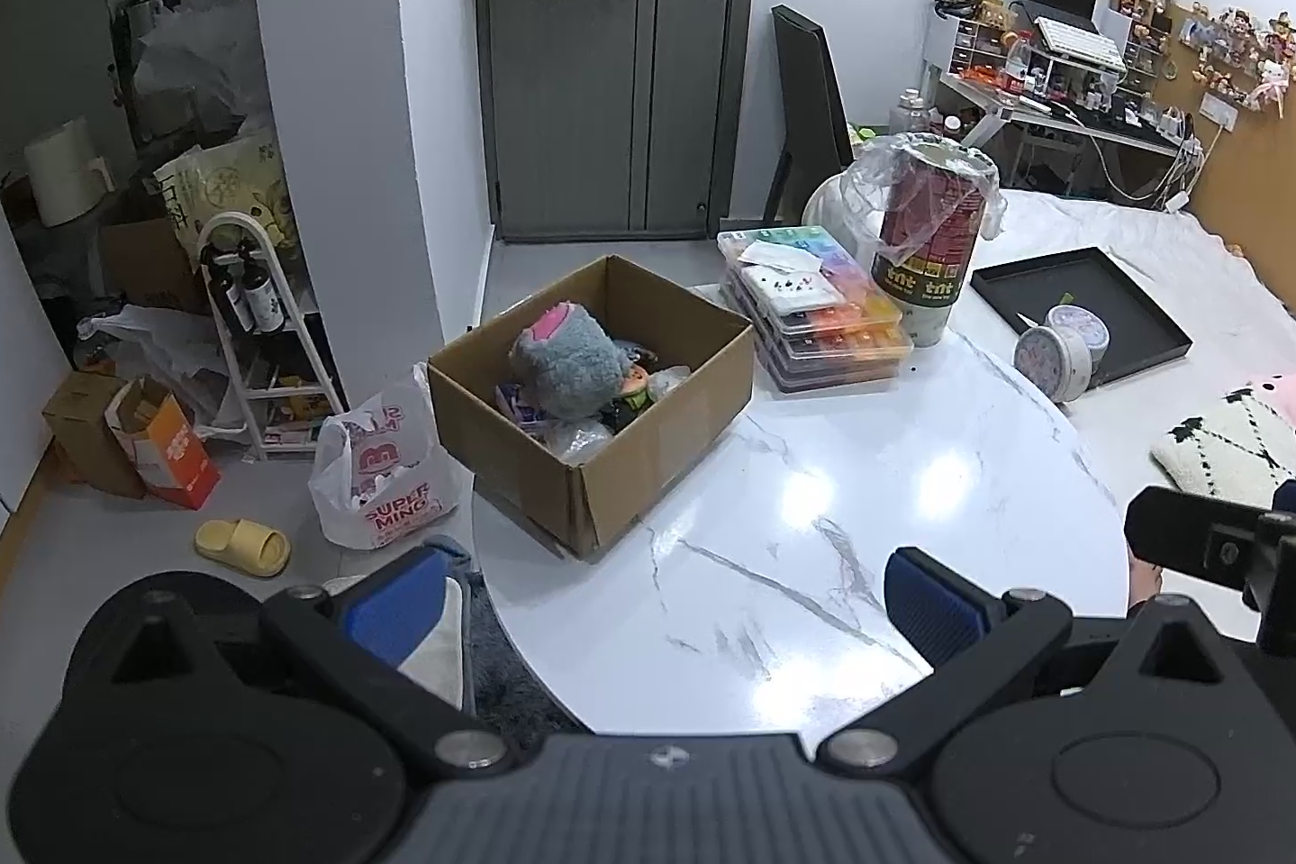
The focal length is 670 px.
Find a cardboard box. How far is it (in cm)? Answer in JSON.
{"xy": [586, 504], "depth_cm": 41.2}
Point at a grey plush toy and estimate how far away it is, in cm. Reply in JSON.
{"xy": [566, 362], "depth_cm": 45.5}
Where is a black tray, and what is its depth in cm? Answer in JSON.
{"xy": [1147, 338], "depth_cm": 113.7}
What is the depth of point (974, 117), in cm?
170.9
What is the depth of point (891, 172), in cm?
58.3
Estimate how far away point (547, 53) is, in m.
1.773
